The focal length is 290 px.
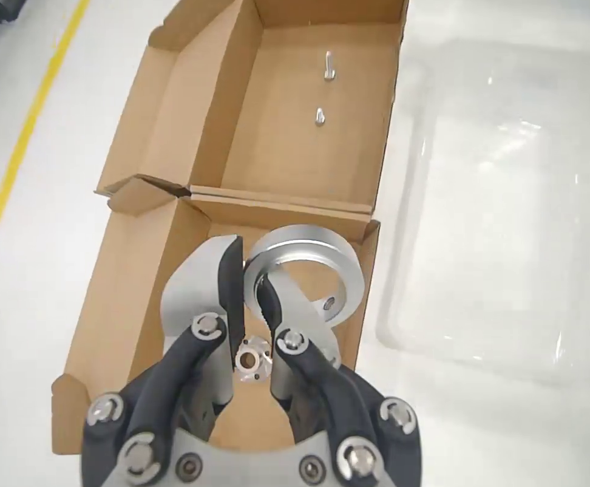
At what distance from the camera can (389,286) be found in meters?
0.343

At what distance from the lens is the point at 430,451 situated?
295 mm

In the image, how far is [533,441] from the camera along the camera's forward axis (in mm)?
289

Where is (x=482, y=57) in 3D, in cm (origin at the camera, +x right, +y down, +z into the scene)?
(24.1, -24.0, 40.8)

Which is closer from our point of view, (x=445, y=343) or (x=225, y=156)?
(x=445, y=343)

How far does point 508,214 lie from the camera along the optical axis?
35.1cm

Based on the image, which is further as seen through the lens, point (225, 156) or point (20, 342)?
point (20, 342)

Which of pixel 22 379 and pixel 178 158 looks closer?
pixel 178 158

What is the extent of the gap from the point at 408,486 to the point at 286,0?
21.30 inches

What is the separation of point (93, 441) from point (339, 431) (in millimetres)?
58

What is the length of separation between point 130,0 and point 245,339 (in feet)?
7.086

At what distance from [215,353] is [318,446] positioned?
3.6cm

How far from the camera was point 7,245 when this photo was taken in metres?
1.241

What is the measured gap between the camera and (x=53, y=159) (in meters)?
1.344

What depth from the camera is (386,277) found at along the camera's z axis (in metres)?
0.346

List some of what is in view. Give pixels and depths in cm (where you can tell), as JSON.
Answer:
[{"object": "hub", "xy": [249, 362], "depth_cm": 33.0}, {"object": "large silver ring", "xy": [306, 269]}]

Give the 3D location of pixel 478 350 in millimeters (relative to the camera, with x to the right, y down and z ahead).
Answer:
(190, 111, 317)

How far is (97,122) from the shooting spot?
4.494ft
